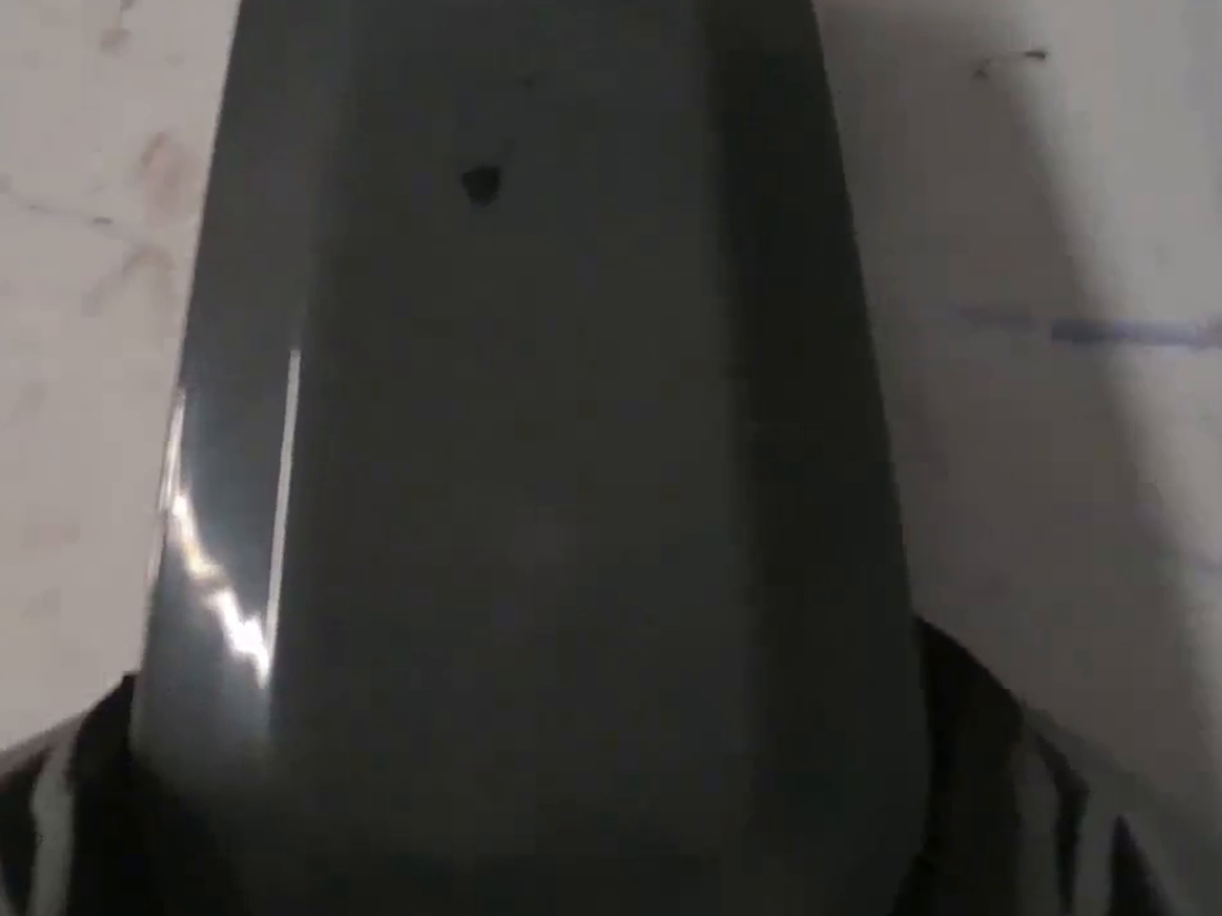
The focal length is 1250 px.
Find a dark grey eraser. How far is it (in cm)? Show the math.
Location: (527, 441)
Edges: (162, 484), (883, 405)
Span in the image = sqrt((883 - 162)^2 + (484 - 405)^2) = 725 px
Real span ≈ 6.0 cm
Depth = focal length * real span / span in the image = 1250 * 6.0 / 725 = 10.3 cm
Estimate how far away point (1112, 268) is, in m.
0.132
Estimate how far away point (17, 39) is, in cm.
16.6
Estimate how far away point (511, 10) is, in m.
0.117
